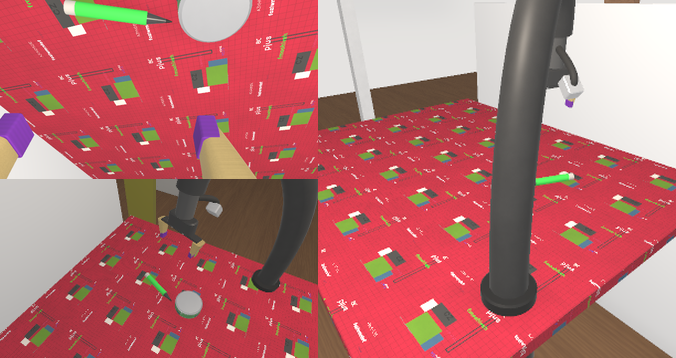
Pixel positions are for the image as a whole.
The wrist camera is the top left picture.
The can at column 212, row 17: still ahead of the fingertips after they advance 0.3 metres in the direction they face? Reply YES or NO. NO
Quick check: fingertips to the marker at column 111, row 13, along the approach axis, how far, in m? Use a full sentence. Ignoring sideways offset, the marker at column 111, row 13 is ahead of the fingertips along the tool axis by 0.191 metres.
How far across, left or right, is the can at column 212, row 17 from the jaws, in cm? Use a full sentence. The left/right gap between the gripper fingers and the can at column 212, row 17 measures 9.1 centimetres right.
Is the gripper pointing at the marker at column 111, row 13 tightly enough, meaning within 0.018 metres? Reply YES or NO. NO
